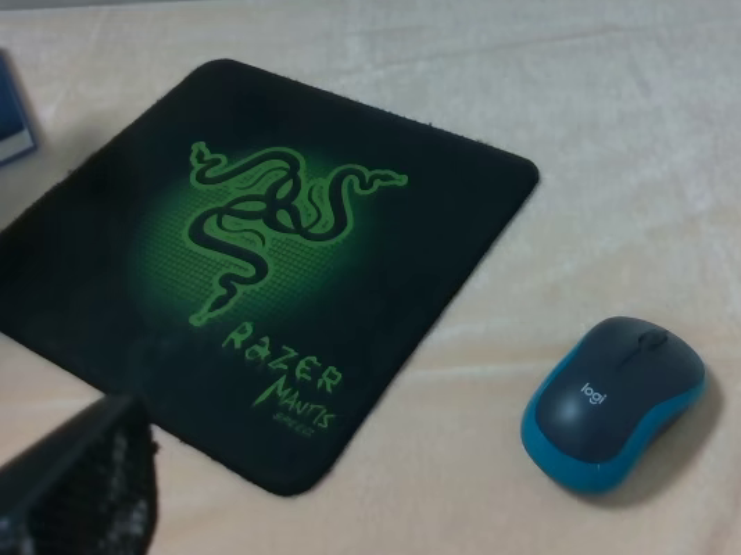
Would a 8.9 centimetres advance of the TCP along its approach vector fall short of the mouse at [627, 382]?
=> yes
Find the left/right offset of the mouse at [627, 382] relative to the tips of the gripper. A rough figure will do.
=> 8 centimetres right
